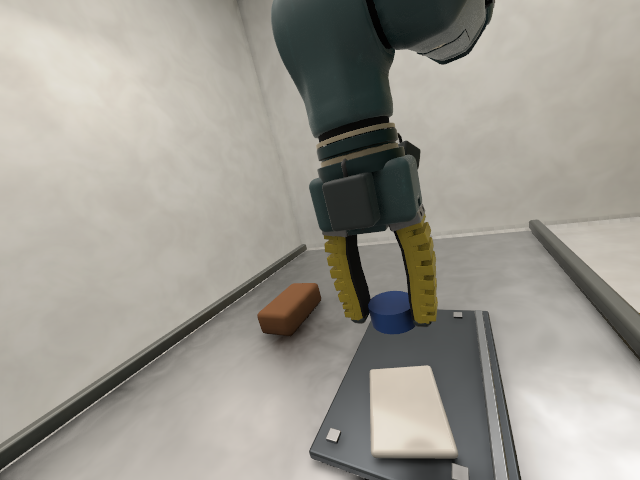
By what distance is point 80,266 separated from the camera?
6.176 ft

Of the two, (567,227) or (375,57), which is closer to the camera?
(375,57)

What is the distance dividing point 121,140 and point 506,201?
3.91 metres

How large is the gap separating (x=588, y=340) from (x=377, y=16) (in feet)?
1.33

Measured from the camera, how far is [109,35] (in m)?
2.19

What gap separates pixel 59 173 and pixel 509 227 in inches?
166.97

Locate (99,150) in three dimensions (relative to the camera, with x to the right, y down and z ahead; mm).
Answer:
(-1743, -707, 2050)

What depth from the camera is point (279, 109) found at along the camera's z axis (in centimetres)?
383.4

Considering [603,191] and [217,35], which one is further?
[217,35]

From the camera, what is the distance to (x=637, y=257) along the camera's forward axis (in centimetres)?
189.4

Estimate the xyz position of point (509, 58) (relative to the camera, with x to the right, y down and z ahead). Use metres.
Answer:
(1.885, -1.806, 2.581)

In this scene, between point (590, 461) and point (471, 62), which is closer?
point (590, 461)

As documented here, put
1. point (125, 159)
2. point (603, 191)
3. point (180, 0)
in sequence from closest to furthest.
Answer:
1. point (125, 159)
2. point (603, 191)
3. point (180, 0)

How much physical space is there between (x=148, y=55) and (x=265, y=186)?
71.79 inches

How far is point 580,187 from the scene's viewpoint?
2.65 metres

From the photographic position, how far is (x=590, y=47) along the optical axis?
7.635 ft

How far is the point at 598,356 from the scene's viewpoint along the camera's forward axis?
0.923 ft

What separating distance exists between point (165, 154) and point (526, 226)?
12.904 feet

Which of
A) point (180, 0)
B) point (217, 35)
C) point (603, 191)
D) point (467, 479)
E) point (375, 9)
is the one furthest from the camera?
point (217, 35)

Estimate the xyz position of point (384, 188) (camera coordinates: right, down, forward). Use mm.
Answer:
(45, -36, 183)

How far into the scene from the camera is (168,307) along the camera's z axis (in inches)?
94.36

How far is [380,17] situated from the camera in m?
0.15

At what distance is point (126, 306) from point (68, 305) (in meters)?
0.36
